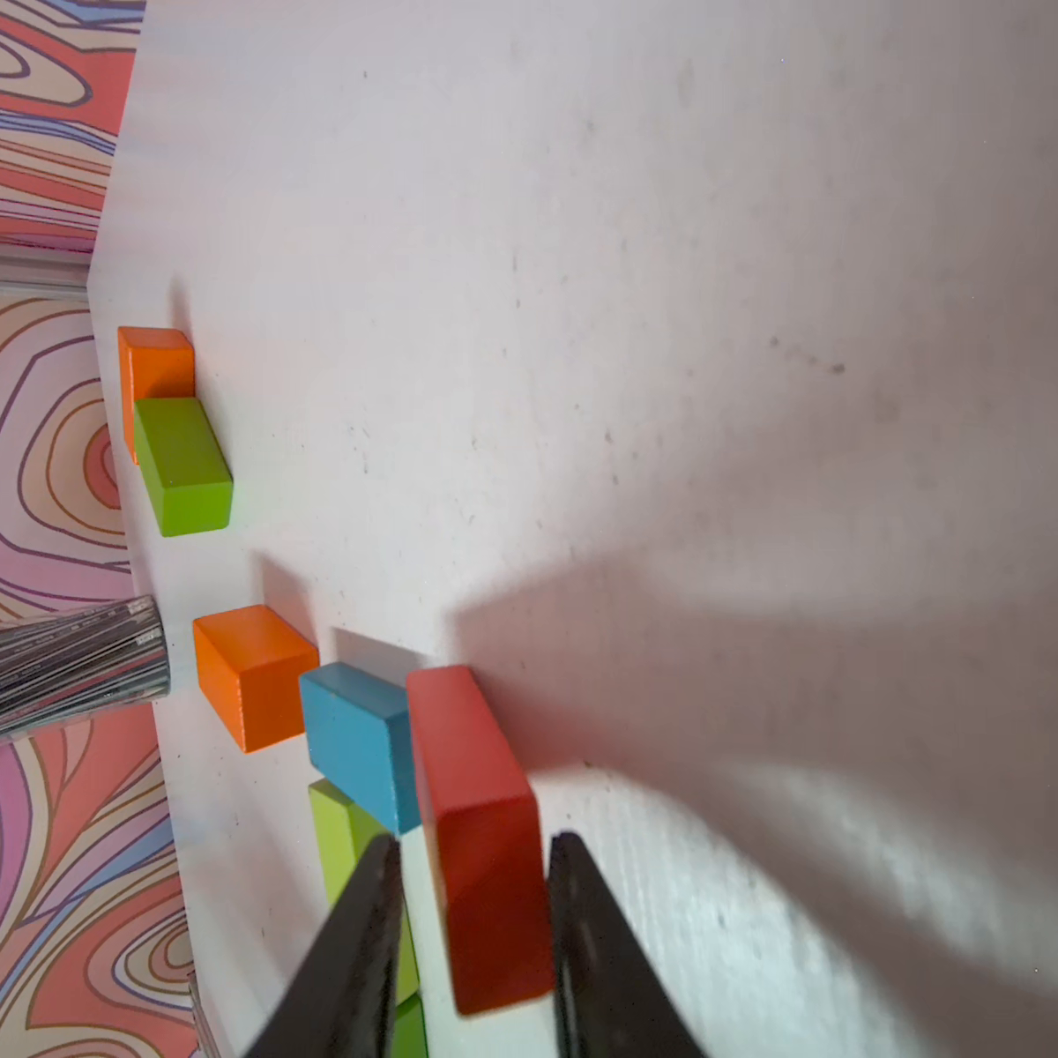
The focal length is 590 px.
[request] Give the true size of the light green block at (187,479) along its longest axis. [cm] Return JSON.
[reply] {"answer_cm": 6.5}
